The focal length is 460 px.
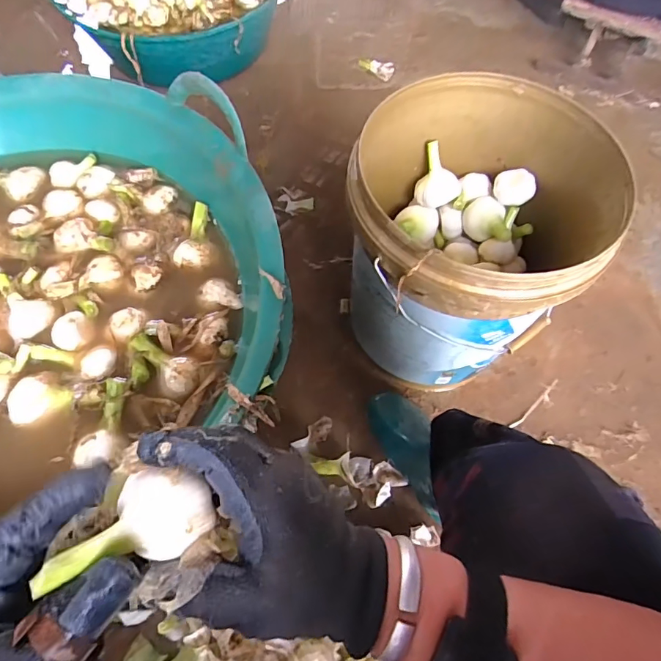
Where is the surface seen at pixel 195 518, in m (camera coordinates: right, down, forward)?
(-0.066, 0.092, 0.225)

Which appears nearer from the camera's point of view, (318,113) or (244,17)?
(244,17)

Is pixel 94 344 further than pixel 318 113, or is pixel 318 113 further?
pixel 318 113

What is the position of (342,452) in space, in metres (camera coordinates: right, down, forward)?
(0.020, 0.197, 0.740)

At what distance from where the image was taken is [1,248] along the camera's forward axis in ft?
1.735

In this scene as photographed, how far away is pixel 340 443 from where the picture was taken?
0.761m

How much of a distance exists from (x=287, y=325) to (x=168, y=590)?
454mm

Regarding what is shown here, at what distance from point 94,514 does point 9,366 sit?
316 mm

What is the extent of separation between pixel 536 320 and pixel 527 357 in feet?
0.819

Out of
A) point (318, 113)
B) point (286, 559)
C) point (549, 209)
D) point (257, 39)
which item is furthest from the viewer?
point (318, 113)

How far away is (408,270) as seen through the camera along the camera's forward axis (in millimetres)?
481

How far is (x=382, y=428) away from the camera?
0.733 metres

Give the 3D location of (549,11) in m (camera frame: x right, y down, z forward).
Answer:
(0.704, -1.027, 1.471)

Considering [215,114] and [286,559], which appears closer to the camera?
[286,559]

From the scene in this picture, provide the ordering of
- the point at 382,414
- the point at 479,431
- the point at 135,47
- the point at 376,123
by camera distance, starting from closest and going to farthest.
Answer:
the point at 479,431 → the point at 376,123 → the point at 382,414 → the point at 135,47

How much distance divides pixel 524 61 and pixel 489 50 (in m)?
0.109

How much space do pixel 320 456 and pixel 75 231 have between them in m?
0.467

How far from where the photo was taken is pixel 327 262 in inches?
36.15

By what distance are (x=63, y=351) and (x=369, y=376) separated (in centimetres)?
48.0

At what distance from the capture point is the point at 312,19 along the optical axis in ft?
4.461

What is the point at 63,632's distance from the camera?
0.181 m

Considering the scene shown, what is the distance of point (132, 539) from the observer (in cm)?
21.3

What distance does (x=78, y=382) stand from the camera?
0.464 metres
